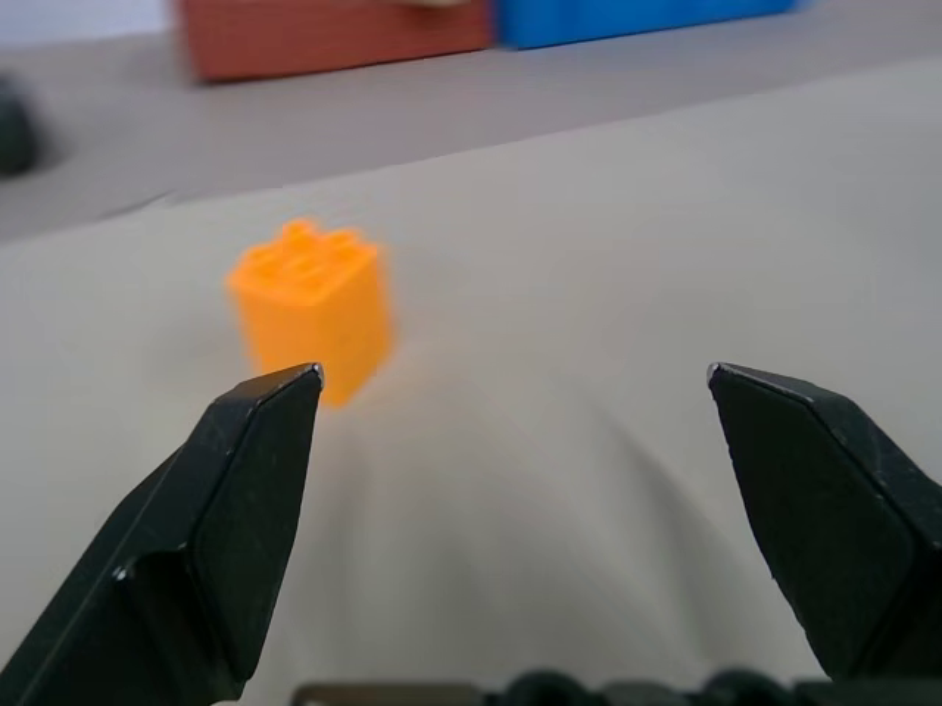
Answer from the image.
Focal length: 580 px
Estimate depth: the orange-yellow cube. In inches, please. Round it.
approx. 6 inches
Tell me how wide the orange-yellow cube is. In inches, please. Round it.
approx. 2 inches
